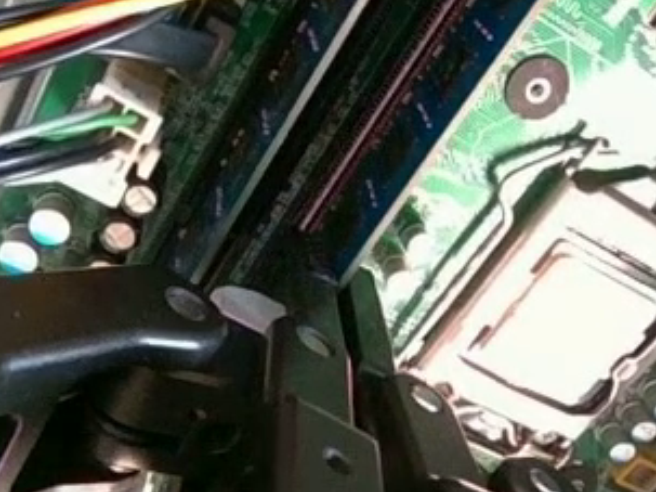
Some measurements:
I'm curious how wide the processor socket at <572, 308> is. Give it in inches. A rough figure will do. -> The processor socket at <572, 308>: about 2 inches.
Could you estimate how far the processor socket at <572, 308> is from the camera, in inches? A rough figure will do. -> The processor socket at <572, 308> sits about 7 inches away.
